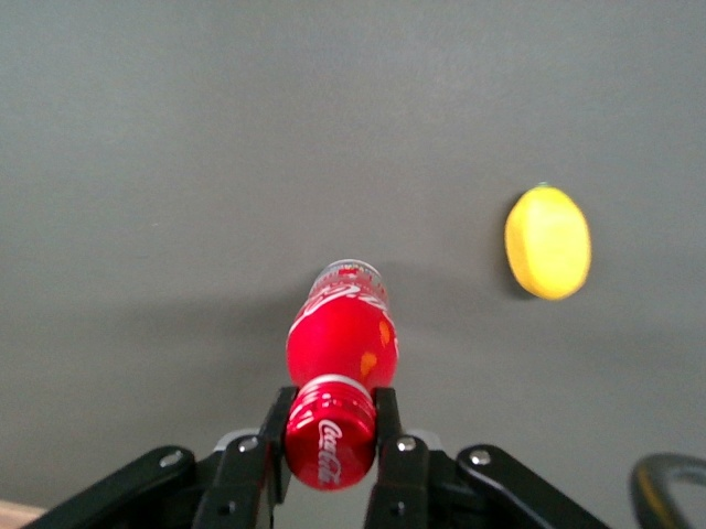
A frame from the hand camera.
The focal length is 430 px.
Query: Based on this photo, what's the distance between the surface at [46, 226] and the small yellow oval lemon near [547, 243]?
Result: 38.5 centimeters
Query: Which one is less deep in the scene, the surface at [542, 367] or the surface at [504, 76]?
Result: The surface at [504, 76]
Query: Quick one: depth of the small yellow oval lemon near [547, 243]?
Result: 30.6 centimeters
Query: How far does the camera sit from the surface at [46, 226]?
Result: 33.3 centimeters
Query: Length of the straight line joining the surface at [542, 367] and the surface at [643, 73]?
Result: 24.9 centimeters
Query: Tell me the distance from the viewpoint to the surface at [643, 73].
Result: 32.4 centimeters
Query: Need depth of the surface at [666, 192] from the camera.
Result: 34.3 centimeters
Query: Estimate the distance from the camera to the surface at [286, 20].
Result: 31.0 centimeters
